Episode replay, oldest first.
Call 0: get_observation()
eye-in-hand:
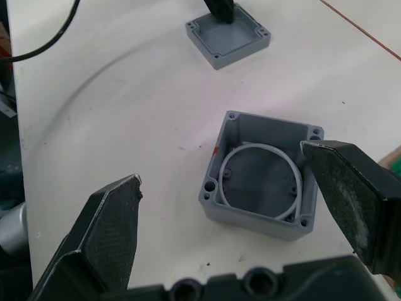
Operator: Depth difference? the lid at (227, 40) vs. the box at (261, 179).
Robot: Roughly 9.5 cm
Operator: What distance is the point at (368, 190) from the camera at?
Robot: Roughly 6.4 cm
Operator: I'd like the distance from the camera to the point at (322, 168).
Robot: Roughly 8.9 cm
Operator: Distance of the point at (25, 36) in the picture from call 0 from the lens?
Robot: Roughly 29.5 cm
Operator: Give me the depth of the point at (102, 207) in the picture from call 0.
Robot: Roughly 7.3 cm
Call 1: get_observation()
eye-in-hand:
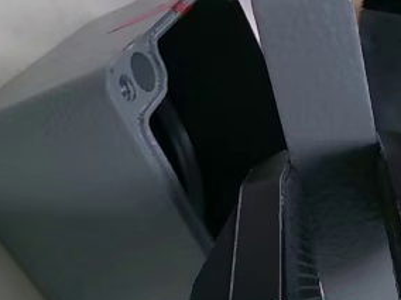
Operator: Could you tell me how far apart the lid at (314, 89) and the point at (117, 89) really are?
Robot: Roughly 3.2 cm
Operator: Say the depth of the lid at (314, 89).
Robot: Roughly 8.8 cm
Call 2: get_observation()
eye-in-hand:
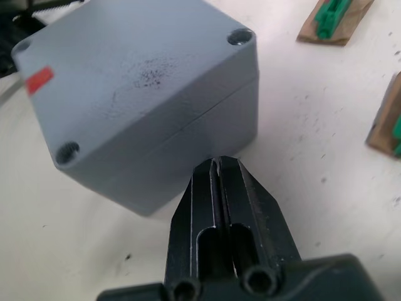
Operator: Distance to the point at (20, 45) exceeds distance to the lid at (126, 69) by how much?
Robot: Roughly 2.7 cm
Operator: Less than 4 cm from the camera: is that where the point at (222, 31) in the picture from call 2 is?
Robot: No
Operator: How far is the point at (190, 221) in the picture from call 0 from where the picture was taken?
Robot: Roughly 18.6 cm
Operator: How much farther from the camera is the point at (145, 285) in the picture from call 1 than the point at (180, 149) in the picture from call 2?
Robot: 3.2 cm
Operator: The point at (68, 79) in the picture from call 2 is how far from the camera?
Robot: Roughly 7.7 cm
